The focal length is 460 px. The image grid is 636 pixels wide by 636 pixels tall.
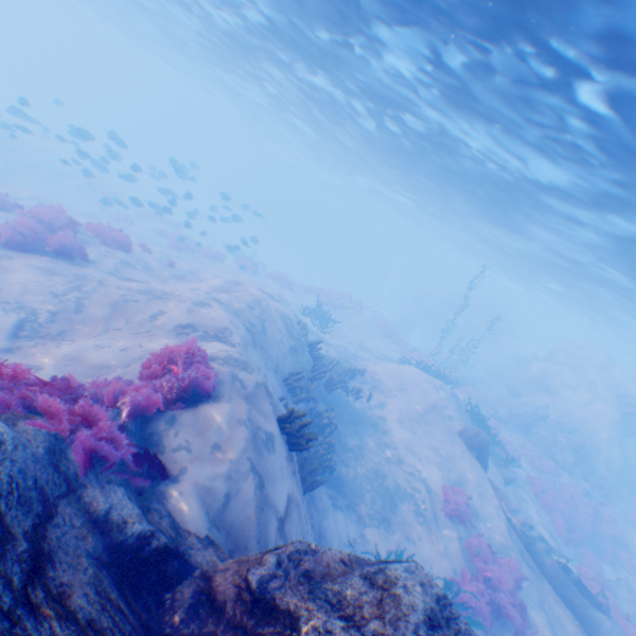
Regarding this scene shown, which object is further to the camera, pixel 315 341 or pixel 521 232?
pixel 521 232

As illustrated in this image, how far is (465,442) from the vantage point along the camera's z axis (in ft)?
61.7

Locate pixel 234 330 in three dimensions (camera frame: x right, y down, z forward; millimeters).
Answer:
(-2143, 363, 11966)

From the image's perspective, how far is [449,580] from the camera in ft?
37.4

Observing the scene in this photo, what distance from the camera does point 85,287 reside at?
12364 mm

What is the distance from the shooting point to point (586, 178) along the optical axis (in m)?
16.5

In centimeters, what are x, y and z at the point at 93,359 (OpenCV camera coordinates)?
(-446, 85, 928)

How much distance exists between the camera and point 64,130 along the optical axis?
57.7m

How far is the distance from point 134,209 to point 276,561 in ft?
126

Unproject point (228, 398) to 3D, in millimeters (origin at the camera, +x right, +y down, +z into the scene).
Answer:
(-1436, 1321, 7445)

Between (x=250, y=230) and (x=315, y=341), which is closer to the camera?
(x=315, y=341)

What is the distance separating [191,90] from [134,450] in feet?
227

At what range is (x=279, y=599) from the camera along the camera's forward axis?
431 cm

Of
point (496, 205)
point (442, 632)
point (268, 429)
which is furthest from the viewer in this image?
point (496, 205)

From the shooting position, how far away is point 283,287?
107ft

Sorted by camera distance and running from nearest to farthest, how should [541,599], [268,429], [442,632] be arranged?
1. [442,632]
2. [268,429]
3. [541,599]

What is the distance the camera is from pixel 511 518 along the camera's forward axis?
16.6m

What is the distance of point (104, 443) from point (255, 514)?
2.42 meters

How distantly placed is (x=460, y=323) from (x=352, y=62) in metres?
36.7

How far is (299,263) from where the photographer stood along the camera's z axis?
70.7 metres

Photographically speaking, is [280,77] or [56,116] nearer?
[280,77]

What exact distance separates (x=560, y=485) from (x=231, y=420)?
23.5 m

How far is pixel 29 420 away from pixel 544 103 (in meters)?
14.8
